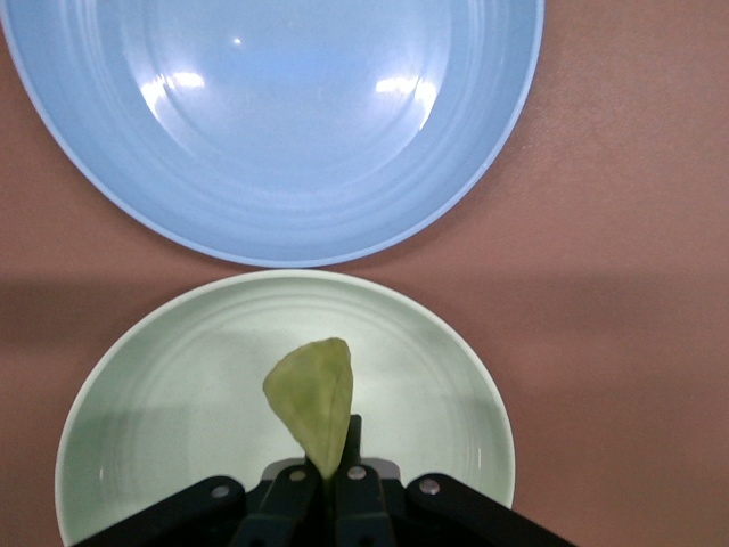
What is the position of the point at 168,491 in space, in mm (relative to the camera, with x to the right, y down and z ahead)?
(-94, 102, 205)

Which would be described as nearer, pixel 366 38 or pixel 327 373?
pixel 327 373

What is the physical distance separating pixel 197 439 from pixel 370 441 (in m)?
0.081

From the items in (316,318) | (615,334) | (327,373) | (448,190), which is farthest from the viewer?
(615,334)

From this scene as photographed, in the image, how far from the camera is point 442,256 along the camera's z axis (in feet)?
0.674

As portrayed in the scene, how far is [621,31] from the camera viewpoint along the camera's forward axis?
7.77 inches

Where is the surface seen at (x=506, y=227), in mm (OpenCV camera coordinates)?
(65, -22, 206)

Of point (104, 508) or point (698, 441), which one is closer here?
point (104, 508)

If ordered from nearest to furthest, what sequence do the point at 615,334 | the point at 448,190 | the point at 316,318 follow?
1. the point at 448,190
2. the point at 316,318
3. the point at 615,334

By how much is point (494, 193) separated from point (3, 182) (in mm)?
213

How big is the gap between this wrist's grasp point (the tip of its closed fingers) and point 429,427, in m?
0.063

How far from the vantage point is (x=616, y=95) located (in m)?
0.201

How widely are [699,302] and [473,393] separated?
0.129 meters

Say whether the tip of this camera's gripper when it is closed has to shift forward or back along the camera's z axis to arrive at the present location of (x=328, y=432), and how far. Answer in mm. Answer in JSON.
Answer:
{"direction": "back", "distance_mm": 36}

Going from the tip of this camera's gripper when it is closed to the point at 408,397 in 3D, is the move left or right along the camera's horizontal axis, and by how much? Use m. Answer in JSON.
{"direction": "right", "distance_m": 0.030}

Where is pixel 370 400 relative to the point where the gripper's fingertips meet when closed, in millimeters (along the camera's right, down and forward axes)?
(12, -1, 44)

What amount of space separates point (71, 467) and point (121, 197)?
4.40 inches

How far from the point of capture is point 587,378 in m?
0.222

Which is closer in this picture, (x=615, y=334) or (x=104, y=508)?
(x=104, y=508)

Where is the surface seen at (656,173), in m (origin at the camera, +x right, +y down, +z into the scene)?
(0.138, -0.049, 0.209)

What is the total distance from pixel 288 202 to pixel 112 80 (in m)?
0.084

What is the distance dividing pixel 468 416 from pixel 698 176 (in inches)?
6.31

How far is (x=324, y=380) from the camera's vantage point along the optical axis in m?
0.135

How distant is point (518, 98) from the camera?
6.70 inches

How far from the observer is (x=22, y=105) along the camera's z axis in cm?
18.1

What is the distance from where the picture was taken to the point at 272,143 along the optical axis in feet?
0.617

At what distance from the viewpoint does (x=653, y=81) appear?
202 mm
